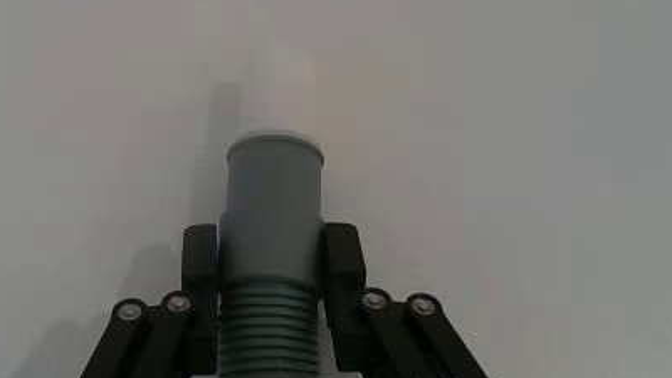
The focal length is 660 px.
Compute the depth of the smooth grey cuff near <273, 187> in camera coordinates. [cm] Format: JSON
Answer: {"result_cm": 16.8}
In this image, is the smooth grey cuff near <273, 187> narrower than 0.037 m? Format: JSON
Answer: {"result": true}
